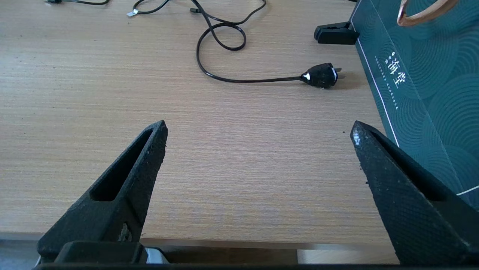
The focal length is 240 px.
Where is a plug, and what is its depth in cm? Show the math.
Pixel: (320, 77)
Opposite edges: (316, 65), (327, 88)
Size in the image = √((327 − 316)² + (88 − 65)²) = 25 px
True size ≈ 3.6 cm
Distance from the camera = focal length × true size ÷ size in the image = 240 × 3.6 ÷ 25 = 34.6 cm
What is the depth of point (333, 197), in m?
0.273
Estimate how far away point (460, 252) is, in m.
0.060
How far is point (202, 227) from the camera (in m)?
0.250
